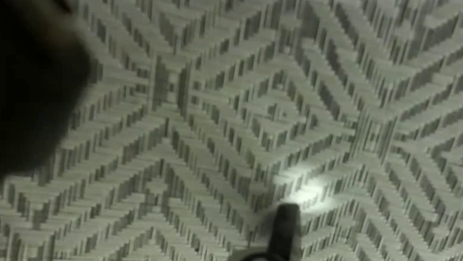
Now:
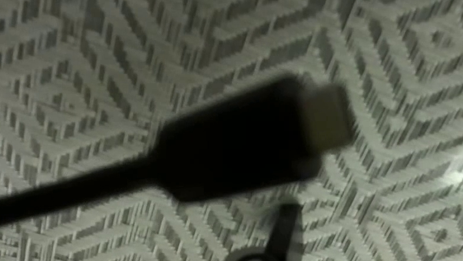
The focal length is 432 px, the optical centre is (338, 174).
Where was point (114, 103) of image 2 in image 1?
out of view
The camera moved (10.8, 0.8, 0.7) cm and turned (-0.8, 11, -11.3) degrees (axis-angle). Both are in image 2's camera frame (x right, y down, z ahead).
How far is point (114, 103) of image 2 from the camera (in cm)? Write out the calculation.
Match in image 1: out of view, so can't triangulate
Depth ≈ 13.7 cm
